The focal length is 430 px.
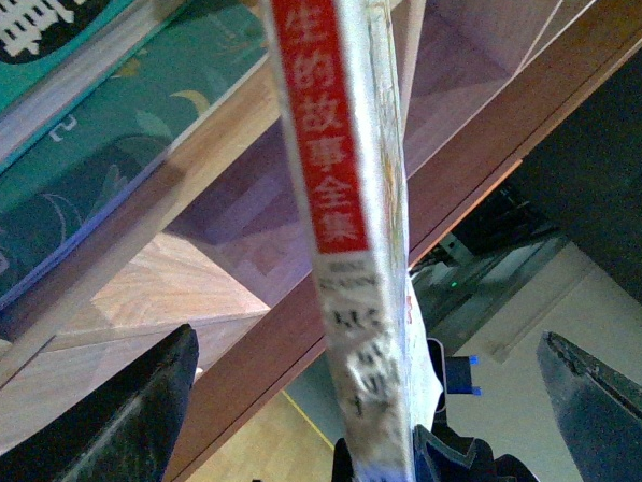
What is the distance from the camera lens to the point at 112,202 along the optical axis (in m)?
0.233

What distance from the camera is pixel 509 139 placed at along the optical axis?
90.0 cm

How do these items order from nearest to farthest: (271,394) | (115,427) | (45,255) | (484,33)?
(115,427)
(45,255)
(484,33)
(271,394)

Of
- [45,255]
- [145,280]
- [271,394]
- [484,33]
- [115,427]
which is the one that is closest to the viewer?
[115,427]

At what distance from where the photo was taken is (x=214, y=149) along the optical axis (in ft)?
0.787

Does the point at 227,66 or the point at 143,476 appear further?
the point at 227,66

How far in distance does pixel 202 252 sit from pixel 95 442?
0.719 meters

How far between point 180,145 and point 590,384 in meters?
0.218

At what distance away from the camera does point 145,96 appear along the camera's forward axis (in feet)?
0.771

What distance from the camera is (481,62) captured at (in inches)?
31.23

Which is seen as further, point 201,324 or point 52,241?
point 201,324

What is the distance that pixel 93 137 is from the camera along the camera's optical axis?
9.23 inches

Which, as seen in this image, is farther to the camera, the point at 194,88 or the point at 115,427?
the point at 194,88

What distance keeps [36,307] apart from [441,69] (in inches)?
30.16

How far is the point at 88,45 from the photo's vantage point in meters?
0.207

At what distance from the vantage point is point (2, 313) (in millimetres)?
235

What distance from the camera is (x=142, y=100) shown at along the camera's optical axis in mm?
235

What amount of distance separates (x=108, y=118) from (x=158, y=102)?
29 mm

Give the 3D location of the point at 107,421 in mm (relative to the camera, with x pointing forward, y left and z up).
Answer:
(68, 34, -29)

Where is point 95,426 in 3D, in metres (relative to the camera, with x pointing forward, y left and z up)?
(0.067, 0.036, -0.029)

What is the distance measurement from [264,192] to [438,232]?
1.201 ft

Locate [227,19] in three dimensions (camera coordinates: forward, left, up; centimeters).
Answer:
(23.7, 5.1, 12.0)

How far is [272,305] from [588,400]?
29.89 inches
